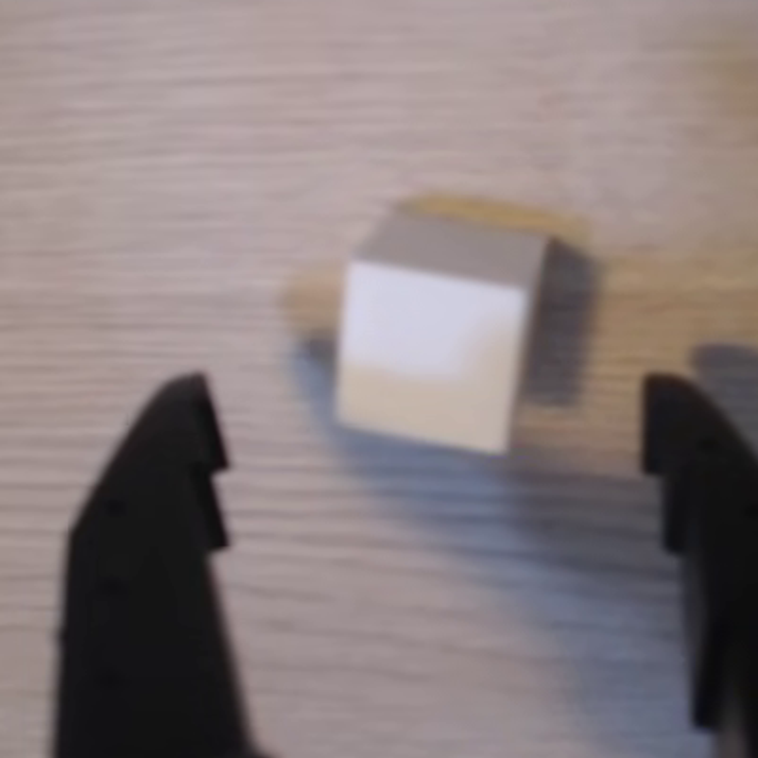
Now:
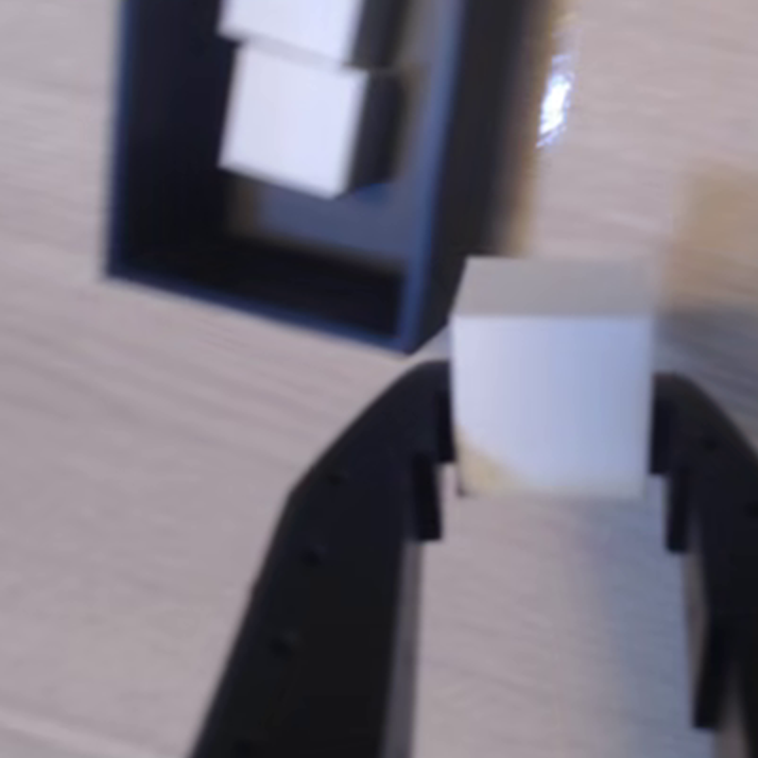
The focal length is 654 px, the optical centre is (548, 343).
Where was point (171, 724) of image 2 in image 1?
out of view
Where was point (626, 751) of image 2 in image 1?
out of view
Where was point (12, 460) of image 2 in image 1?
out of view
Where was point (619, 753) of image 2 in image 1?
out of view
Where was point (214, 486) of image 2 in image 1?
out of view
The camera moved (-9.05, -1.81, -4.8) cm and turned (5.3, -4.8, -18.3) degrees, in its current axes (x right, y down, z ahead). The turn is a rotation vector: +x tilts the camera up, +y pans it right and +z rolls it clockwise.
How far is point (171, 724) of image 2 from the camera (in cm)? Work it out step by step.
Match in image 1: out of view, so can't triangulate
Depth by eye ≈ 18.8 cm
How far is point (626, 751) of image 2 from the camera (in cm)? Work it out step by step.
Match in image 1: out of view, so can't triangulate
Depth by eye ≈ 17.7 cm
